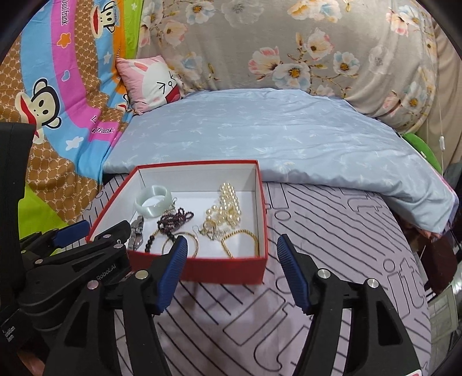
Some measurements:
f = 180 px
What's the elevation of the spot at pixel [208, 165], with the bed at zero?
53mm

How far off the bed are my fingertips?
99mm

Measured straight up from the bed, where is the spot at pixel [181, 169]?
48mm

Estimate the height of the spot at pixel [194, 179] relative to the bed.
25mm

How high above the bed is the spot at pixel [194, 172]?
40mm

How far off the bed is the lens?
211mm

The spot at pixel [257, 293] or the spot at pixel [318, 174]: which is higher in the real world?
the spot at pixel [318, 174]

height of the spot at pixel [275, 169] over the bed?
30mm

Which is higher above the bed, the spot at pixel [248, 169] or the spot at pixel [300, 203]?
the spot at pixel [248, 169]

